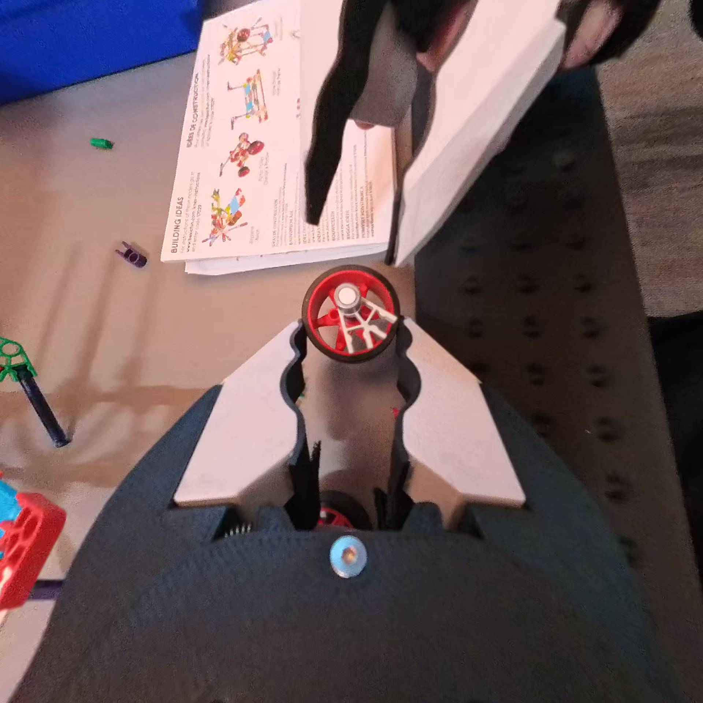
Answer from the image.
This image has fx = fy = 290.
Comparing how far the point at <450, 131> and the tan table at <113, 322> are from the camera, the nearer is the point at <450, 131>.
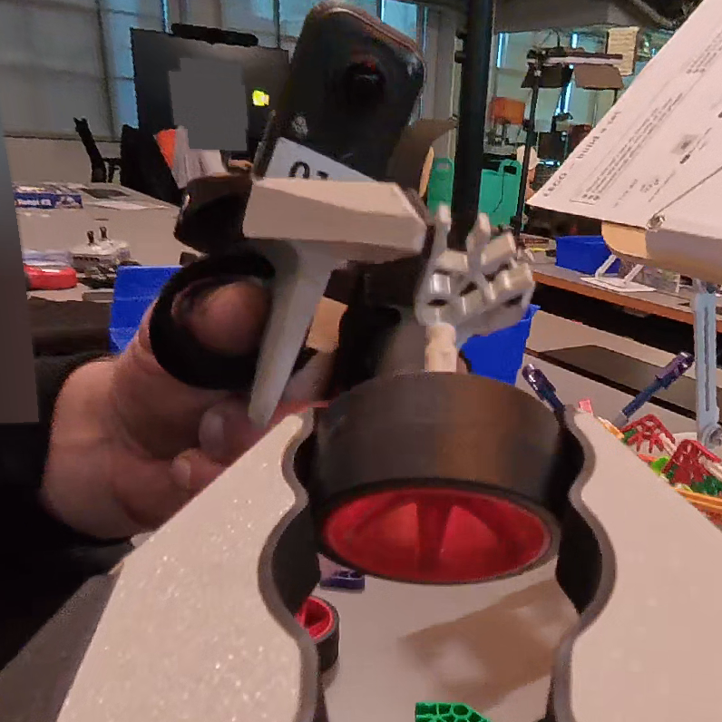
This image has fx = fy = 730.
Comparing how far the point at <426, 511> and the point at <537, 296> are from the camera, the nearer is the point at <426, 511>.
